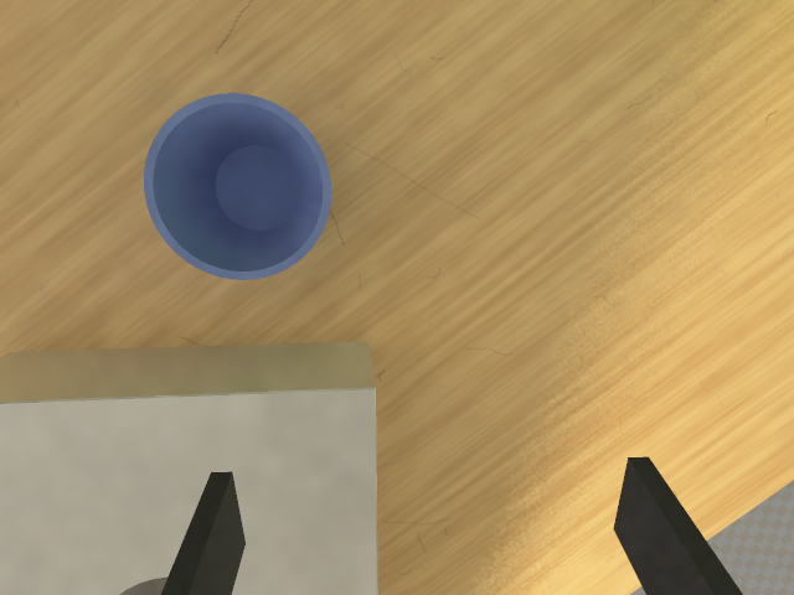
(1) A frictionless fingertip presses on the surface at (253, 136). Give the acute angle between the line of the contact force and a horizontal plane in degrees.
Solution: 15°
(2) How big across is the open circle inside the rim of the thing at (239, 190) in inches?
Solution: 2 inches
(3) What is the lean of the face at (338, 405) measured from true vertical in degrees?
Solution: 90°
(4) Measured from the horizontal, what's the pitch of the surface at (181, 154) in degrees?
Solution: 75°
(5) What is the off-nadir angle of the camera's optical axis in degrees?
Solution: 14°
